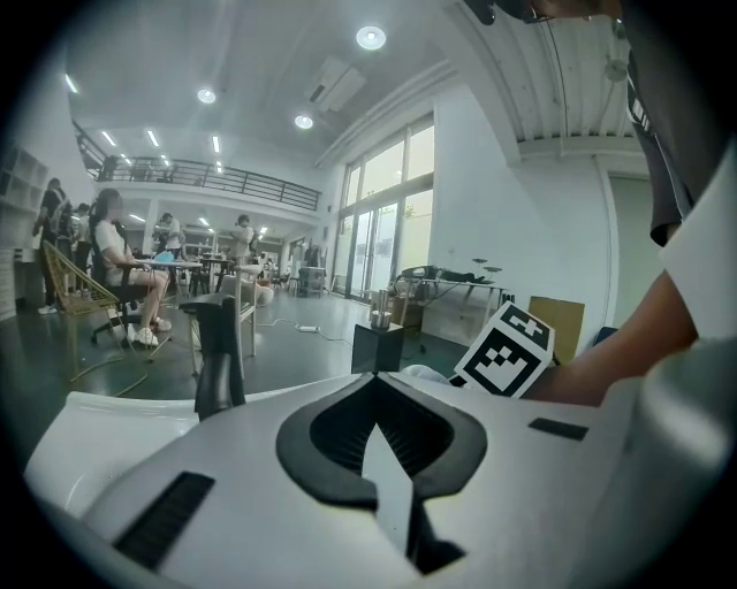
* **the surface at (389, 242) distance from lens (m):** 3.7
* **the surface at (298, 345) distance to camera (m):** 1.5
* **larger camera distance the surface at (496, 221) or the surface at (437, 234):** surface at (437, 234)
